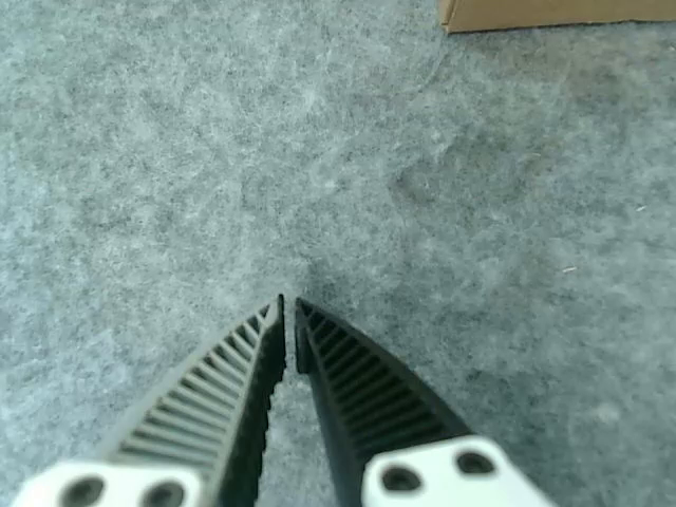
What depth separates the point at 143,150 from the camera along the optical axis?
189 mm

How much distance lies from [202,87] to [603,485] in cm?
20.3

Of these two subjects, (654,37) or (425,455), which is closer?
(425,455)

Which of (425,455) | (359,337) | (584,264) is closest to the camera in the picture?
(425,455)

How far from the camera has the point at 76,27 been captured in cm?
20.5

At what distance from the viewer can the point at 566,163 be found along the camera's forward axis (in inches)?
6.79

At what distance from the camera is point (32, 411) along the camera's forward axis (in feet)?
0.56

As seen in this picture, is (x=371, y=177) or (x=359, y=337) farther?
(x=371, y=177)

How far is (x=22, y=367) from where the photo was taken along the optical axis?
175mm

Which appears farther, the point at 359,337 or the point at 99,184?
the point at 99,184

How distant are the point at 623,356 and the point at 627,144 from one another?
0.247 feet

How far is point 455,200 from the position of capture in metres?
0.17

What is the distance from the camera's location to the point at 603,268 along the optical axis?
163 millimetres

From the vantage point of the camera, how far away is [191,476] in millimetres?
72

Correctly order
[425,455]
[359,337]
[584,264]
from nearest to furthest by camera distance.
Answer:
[425,455]
[359,337]
[584,264]

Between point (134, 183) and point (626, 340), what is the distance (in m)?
0.19

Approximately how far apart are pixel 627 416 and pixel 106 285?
187 mm

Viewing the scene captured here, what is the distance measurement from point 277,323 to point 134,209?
3.52 inches

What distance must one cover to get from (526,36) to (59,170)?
19.1 cm

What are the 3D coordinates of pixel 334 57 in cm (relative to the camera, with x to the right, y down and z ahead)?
(-0.1, -8.1, 19.1)

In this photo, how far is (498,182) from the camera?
17.4cm

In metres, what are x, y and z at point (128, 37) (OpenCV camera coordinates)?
(-0.088, -0.094, 0.202)

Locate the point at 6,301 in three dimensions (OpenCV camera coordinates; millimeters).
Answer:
(-125, 16, 180)
